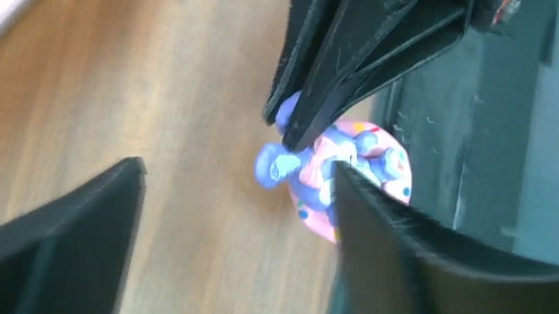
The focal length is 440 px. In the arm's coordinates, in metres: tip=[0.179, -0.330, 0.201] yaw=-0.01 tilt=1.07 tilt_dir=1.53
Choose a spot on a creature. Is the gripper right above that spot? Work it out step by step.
Creature: pixel (361, 145)
Where the gripper would land: (230, 182)
Offset right in the image: about 0.059 m
Offset up in the image: about 0.015 m
Image right, in the arm's axes = (cos(yaw), sin(yaw)) = (cos(-0.01), sin(-0.01)) = (1.000, -0.010)
Image up, in the arm's axes = (-sin(yaw), cos(yaw)) = (0.010, 1.000)
Move = offset right * image right + offset up * image up = 0.059 * (1.000, -0.010) + 0.015 * (0.010, 1.000) = (0.059, 0.014) m
Target = tip + move = (0.179, -0.330) + (0.059, 0.014) = (0.238, -0.316) m
Distance to move = sqrt(0.059^2 + 0.014^2) = 0.061 m
Lined up (within 0.02 m)? 0.061 >= 0.02, so no
